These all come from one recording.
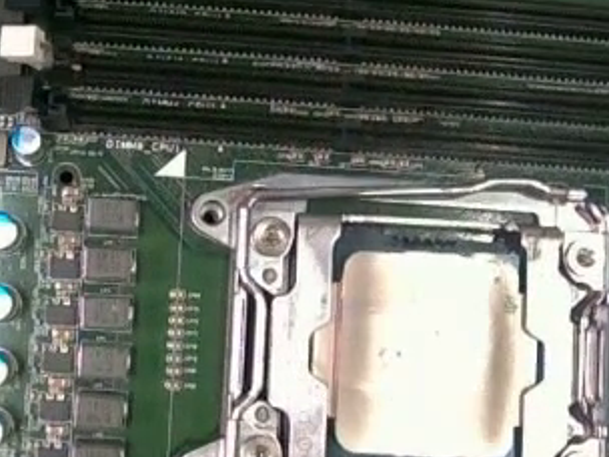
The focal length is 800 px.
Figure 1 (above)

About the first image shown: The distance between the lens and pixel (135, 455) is 0.167 m.
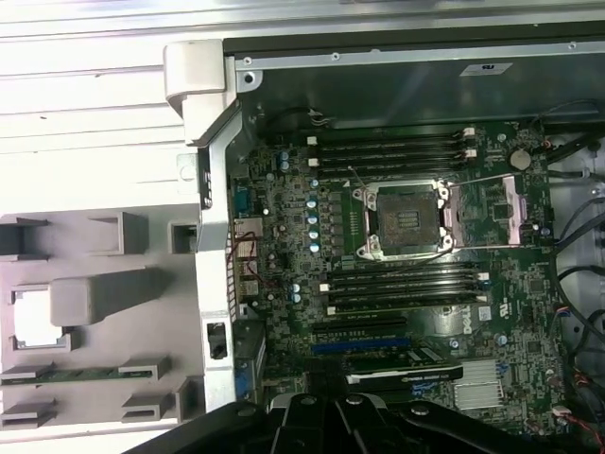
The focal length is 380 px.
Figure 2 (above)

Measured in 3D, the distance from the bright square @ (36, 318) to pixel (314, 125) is 0.317 m.
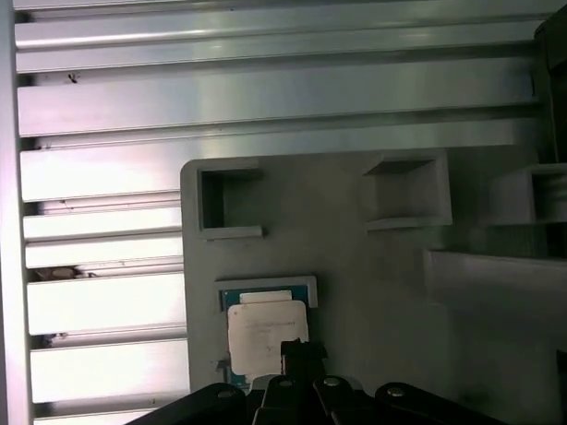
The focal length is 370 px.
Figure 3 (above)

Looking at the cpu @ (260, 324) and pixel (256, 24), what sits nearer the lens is the cpu @ (260, 324).
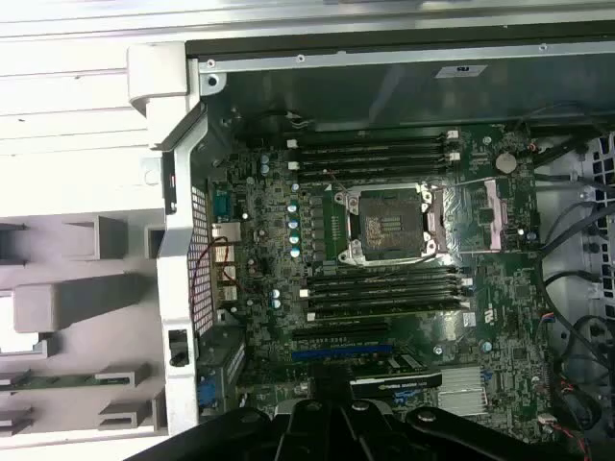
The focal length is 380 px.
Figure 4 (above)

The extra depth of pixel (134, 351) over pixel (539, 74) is 0.111 m.
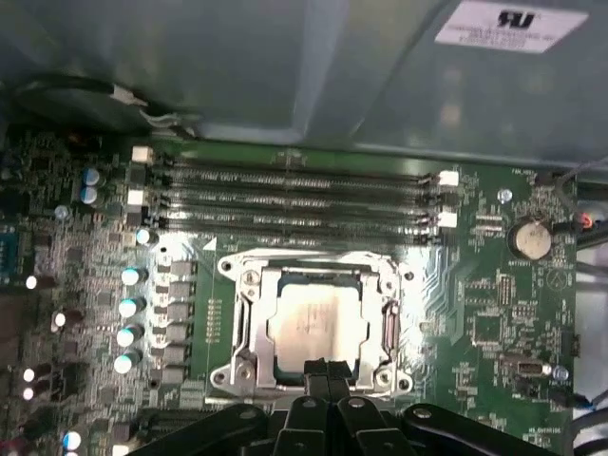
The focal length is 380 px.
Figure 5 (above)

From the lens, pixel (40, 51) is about 0.122 m away.
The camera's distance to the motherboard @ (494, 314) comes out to 0.204 m.
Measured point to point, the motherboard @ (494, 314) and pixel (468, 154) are 0.088 m apart.
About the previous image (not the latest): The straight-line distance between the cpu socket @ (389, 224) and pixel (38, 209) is 0.343 m.
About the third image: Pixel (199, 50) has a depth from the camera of 0.225 m.
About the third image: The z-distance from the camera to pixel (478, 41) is 0.231 m.
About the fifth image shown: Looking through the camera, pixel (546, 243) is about 0.202 m away.
